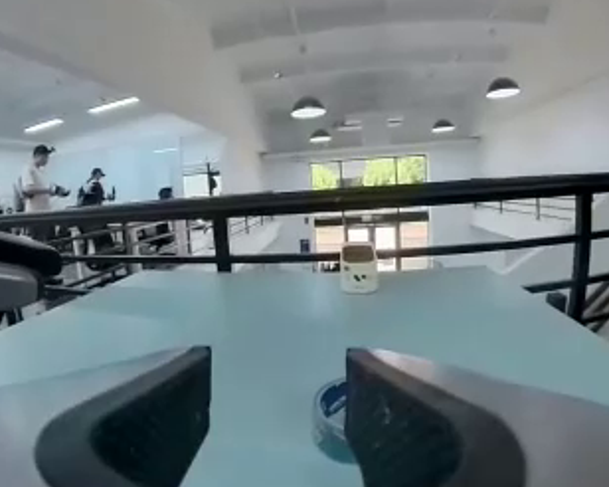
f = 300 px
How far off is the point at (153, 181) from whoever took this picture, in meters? 5.650 m.
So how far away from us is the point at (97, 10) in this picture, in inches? 78.6 in.
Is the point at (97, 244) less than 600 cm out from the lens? Yes.
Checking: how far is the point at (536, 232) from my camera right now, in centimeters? 542.0 cm.
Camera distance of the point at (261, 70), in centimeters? 546.5 cm.
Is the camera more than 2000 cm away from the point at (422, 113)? No.
